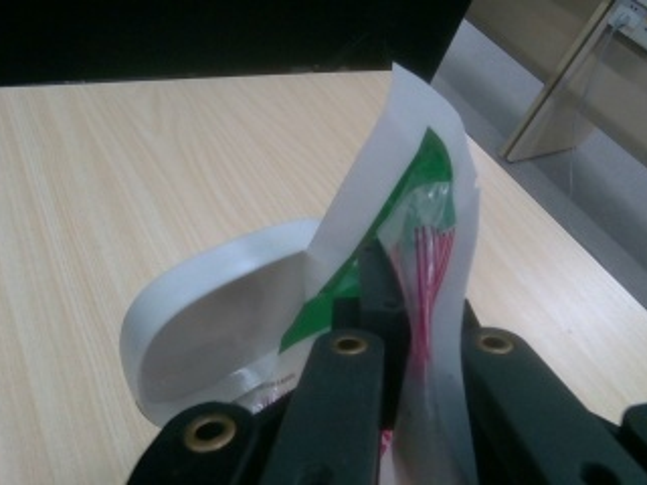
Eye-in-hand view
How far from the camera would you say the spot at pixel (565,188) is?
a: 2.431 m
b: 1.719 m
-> b
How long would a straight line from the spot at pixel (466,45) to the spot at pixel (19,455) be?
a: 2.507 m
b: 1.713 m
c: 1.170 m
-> a
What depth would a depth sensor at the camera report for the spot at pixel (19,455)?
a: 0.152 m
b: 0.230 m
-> b
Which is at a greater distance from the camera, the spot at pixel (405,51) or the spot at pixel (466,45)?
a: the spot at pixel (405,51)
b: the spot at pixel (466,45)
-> b
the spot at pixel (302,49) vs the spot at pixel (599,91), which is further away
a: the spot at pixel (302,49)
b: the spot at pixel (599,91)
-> b
